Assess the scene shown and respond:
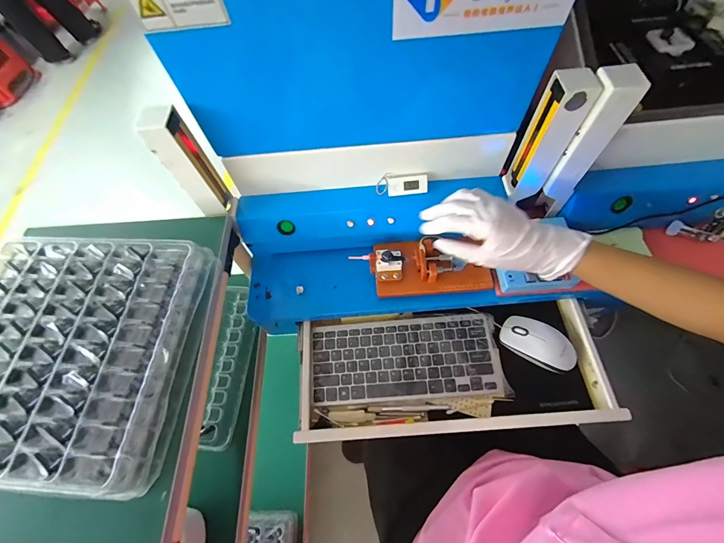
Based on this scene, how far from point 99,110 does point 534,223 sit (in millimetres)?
2122

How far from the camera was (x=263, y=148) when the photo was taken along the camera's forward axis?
0.41 meters

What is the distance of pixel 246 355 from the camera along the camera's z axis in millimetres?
526

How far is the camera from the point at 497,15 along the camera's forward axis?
0.28m

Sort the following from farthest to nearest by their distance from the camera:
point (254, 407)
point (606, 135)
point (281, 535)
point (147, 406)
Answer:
point (281, 535), point (254, 407), point (606, 135), point (147, 406)

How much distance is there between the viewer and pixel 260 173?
1.443ft

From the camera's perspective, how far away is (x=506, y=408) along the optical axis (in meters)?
0.46

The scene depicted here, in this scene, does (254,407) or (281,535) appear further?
(281,535)

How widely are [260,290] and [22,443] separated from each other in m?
0.29

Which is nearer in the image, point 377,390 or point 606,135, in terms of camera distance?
point 606,135

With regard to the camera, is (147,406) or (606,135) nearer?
(147,406)

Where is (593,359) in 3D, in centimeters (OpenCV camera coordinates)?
(32.9, 12.5, 45.6)

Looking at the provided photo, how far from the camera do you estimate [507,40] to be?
31.1 cm

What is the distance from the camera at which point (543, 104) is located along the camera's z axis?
35.6cm

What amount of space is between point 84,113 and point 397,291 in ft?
6.66

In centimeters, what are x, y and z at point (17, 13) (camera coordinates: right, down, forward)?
(-184.3, -138.2, 171.2)

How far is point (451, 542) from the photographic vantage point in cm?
36.4

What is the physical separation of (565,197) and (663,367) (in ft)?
2.97

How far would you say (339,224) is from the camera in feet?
1.53

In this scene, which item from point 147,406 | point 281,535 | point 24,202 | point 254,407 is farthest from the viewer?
point 24,202

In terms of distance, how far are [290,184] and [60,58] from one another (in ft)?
8.11

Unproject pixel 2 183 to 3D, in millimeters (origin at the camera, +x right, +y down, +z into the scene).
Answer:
(-1949, -479, 1733)

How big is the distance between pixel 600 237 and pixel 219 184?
54.6 centimetres
